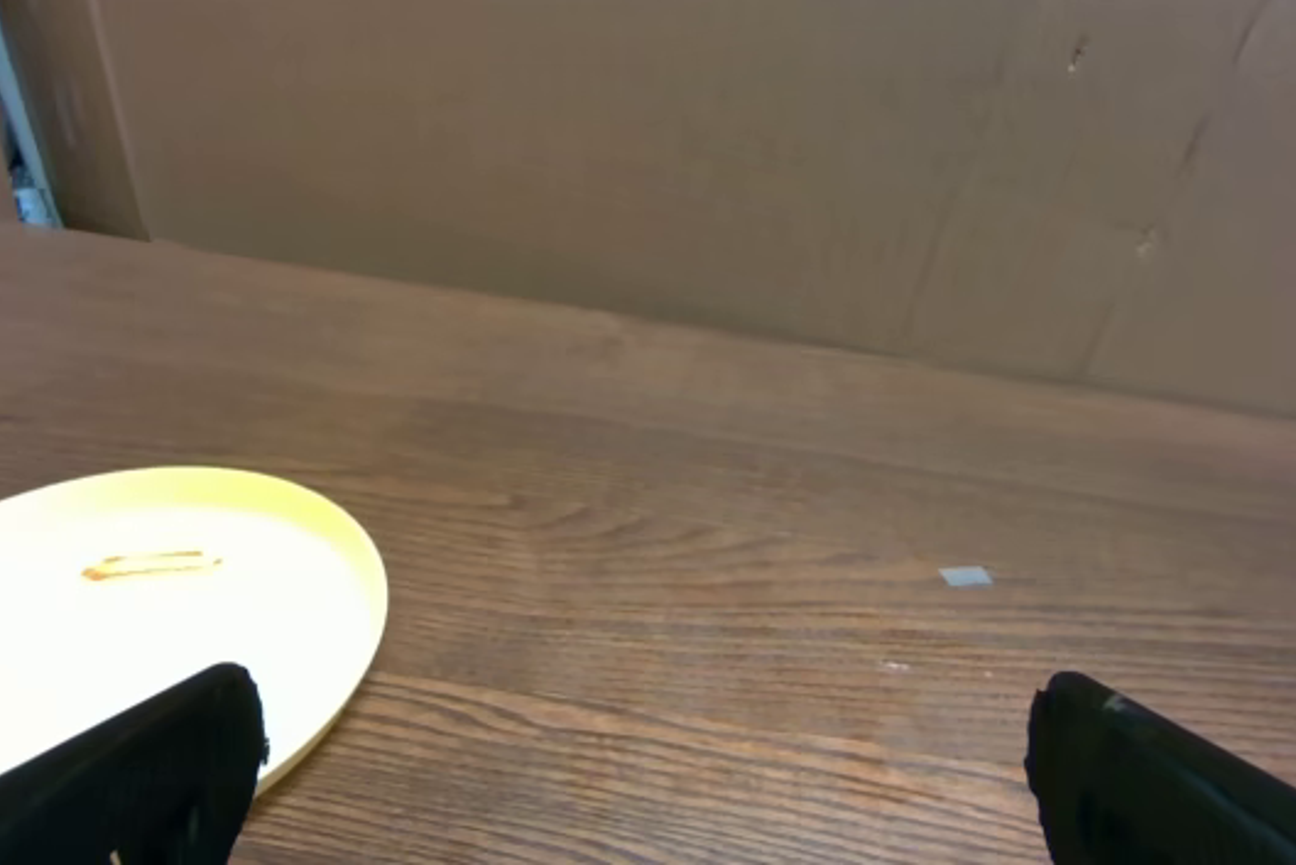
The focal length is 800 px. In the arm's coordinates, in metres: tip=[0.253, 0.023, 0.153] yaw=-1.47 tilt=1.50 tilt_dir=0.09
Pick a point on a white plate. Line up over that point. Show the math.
White plate: pixel (15, 648)
Spot straight below the gripper: below the picture
Gap right in the picture: about -0.205 m
Gap up in the picture: about 0.139 m
Picture right, in the arm's axes = (cos(yaw), sin(yaw)) = (cos(-1.47), sin(-1.47)) = (0.101, -0.995)
Picture up, in the arm's axes = (-sin(yaw), cos(yaw)) = (0.995, 0.101)
Move = gap right * picture right + gap up * picture up = -0.205 * (0.101, -0.995) + 0.139 * (0.995, 0.101) = (0.118, 0.218) m
New position = tip + move = (0.253, 0.023) + (0.118, 0.218) = (0.371, 0.241) m
Length of the move = sqrt(0.118^2 + 0.218^2) = 0.248 m
Already lined up (within 0.02 m)? 0.248 >= 0.02, so no
